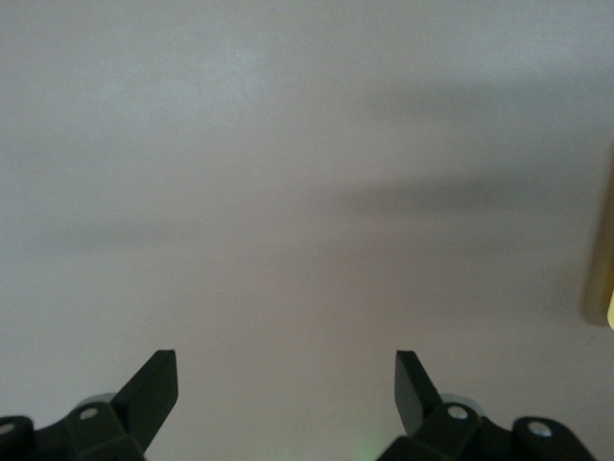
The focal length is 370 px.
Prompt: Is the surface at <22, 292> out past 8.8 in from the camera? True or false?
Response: true

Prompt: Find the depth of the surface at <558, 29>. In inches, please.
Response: 14.1 in

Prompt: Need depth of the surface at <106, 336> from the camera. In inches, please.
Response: 21.0 in

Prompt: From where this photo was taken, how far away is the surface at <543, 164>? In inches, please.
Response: 15.9 in

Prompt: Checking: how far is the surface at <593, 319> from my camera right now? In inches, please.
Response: 18.4 in

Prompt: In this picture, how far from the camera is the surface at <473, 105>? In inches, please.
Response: 15.3 in

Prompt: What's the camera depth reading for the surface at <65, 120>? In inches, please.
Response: 16.7 in

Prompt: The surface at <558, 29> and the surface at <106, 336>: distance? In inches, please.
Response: 26.1 in

